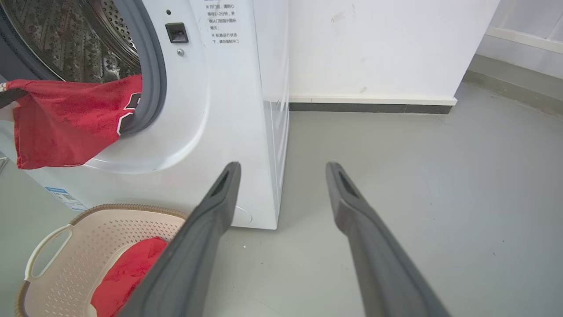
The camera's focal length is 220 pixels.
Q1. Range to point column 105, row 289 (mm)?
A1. 433

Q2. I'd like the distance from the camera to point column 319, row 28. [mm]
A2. 761

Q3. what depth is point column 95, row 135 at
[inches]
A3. 12.9

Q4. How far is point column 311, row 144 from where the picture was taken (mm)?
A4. 829

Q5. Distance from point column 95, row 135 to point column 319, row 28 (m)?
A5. 0.737

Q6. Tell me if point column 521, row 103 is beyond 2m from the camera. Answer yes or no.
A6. No

